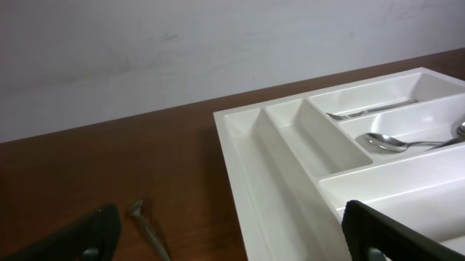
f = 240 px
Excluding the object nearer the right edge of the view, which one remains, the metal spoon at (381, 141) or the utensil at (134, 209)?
the utensil

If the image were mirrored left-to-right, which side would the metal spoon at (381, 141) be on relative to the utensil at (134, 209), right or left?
left

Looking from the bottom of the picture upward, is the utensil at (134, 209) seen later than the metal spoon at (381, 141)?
no

